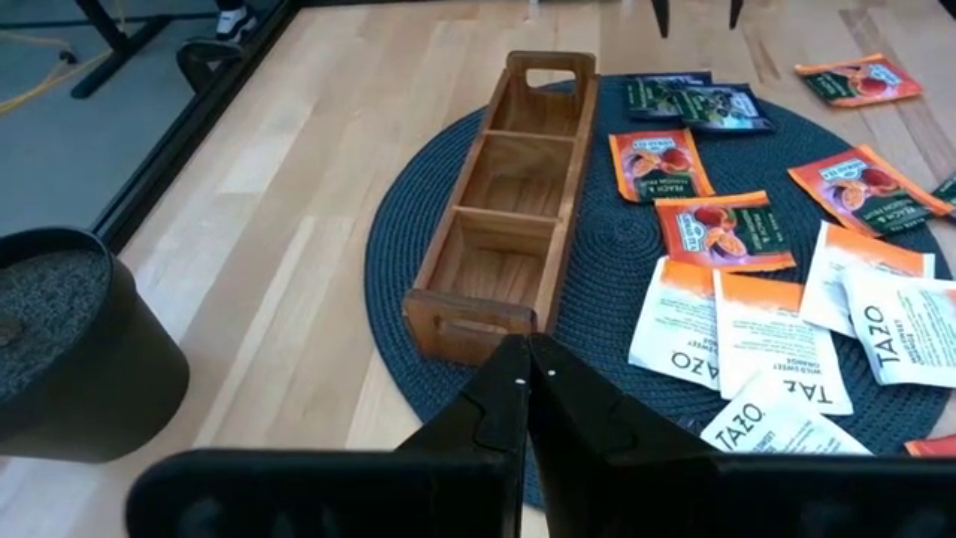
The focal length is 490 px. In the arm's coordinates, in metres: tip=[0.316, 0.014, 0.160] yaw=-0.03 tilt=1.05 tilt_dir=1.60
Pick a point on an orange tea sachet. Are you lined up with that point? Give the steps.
Orange tea sachet: pixel (722, 229)
Going straight down, the gripper lands at: (538, 527)
Offset right in the picture ≈ 0.136 m
Offset up in the picture ≈ 0.177 m
Picture right, in the arm's axes = (cos(yaw), sin(yaw)) = (cos(-0.03), sin(-0.03)) = (1.000, -0.030)
Picture up, in the arm's axes = (-sin(yaw), cos(yaw)) = (0.030, 1.000)
Move = offset right * picture right + offset up * picture up = 0.136 * (1.000, -0.030) + 0.177 * (0.030, 1.000) = (0.141, 0.173) m
Goal = tip + move = (0.316, 0.014) + (0.141, 0.173) = (0.457, 0.187) m
Length of the move = sqrt(0.141^2 + 0.173^2) = 0.223 m
Lined up (within 0.02 m)? 0.223 >= 0.02, so no
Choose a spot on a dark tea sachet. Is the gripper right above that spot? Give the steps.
Dark tea sachet: pixel (719, 106)
Going straight down, the gripper lands at: (538, 527)
Offset right in the picture ≈ 0.171 m
Offset up in the picture ≈ 0.306 m
Picture right, in the arm's axes = (cos(yaw), sin(yaw)) = (cos(-0.03), sin(-0.03)) = (1.000, -0.030)
Picture up, in the arm's axes = (-sin(yaw), cos(yaw)) = (0.030, 1.000)
Move = offset right * picture right + offset up * picture up = 0.171 * (1.000, -0.030) + 0.306 * (0.030, 1.000) = (0.180, 0.301) m
Goal = tip + move = (0.316, 0.014) + (0.180, 0.301) = (0.496, 0.315) m
Length of the move = sqrt(0.180^2 + 0.301^2) = 0.351 m
Lined up (within 0.02 m)? 0.351 >= 0.02, so no
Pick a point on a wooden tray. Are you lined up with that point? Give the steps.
Wooden tray: pixel (513, 290)
Going straight down, the gripper lands at: (538, 527)
Offset right in the picture ≈ -0.006 m
Offset up in the picture ≈ 0.134 m
Picture right, in the arm's axes = (cos(yaw), sin(yaw)) = (cos(-0.03), sin(-0.03)) = (1.000, -0.030)
Picture up, in the arm's axes = (-sin(yaw), cos(yaw)) = (0.030, 1.000)
Move = offset right * picture right + offset up * picture up = -0.006 * (1.000, -0.030) + 0.134 * (0.030, 1.000) = (-0.002, 0.134) m
Goal = tip + move = (0.316, 0.014) + (-0.002, 0.134) = (0.314, 0.148) m
Length of the move = sqrt((-0.002)^2 + 0.134^2) = 0.134 m
Lined up (within 0.02 m)? 0.134 >= 0.02, so no
